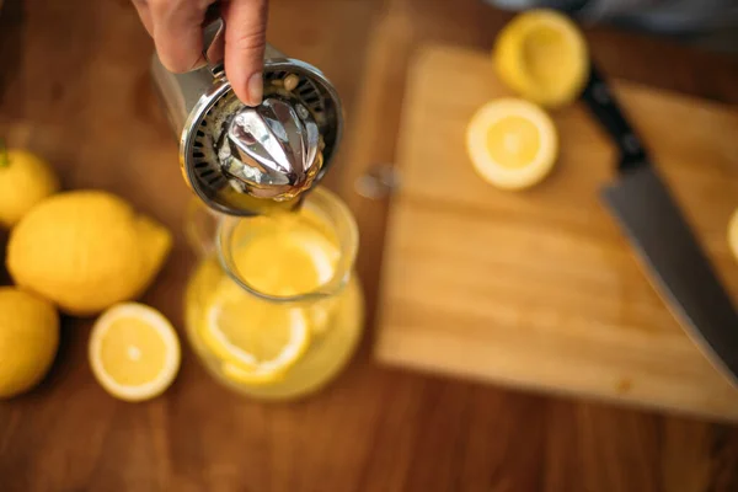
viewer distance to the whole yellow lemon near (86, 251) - 55.7 centimetres.
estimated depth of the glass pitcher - 54.5 centimetres.
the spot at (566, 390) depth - 63.5 centimetres.
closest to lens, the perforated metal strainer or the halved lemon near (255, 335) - The perforated metal strainer.
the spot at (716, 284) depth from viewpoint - 65.2 centimetres.
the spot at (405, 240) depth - 64.7 centimetres.
